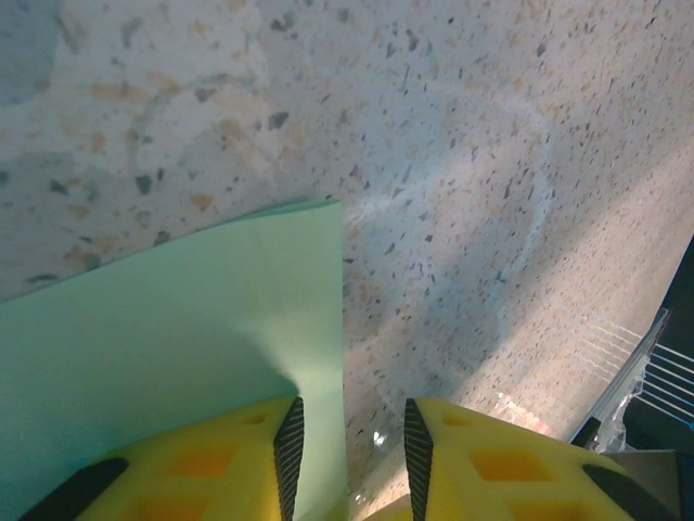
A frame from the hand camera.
Which is further into the scene, the spot at (408, 176) or the spot at (376, 359)? Answer: the spot at (376, 359)
Which is further into the scene, the spot at (465, 358) or the spot at (333, 368)? Answer: the spot at (465, 358)
Which is further into the scene, the spot at (198, 372) or the spot at (549, 183)? Answer: the spot at (549, 183)
